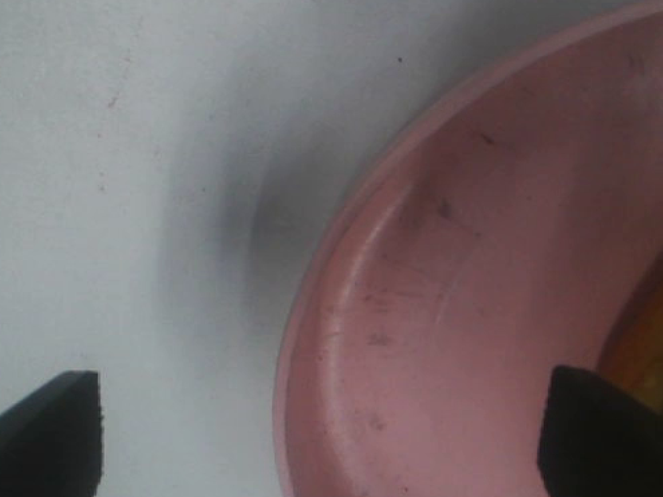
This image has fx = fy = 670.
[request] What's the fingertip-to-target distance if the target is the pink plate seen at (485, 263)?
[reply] 61 millimeters
